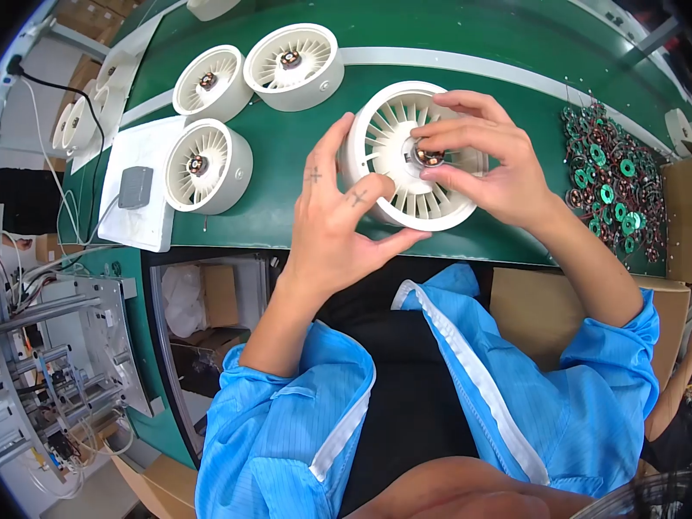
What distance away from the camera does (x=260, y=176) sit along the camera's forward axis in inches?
14.53

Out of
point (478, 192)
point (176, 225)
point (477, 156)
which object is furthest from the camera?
point (176, 225)

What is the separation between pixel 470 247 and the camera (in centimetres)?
33.7

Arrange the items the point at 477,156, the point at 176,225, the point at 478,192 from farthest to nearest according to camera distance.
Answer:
the point at 176,225
the point at 477,156
the point at 478,192

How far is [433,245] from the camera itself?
13.33 inches

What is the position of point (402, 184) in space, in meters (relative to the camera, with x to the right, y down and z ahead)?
(0.054, -0.072, 0.244)

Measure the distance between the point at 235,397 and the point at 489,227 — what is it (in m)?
0.41

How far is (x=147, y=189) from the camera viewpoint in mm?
379

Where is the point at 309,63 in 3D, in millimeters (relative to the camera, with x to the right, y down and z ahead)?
(-55, -289, 309)

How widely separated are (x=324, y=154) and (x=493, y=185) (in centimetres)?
14.4

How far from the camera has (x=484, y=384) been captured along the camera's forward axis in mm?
186

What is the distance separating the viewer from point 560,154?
29.6cm

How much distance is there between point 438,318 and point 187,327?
2.944 feet

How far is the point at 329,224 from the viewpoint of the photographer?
201mm

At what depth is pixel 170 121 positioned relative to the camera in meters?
0.37

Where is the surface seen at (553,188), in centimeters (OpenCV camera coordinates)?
(32.5, -11.6, 31.2)

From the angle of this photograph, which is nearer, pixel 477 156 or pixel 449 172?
pixel 449 172

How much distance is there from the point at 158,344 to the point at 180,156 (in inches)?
15.46

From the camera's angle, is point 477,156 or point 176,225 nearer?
point 477,156

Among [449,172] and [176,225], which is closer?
[449,172]

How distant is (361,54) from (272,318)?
0.40 m

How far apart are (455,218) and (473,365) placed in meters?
0.14

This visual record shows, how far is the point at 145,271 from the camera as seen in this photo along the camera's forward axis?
1.407ft
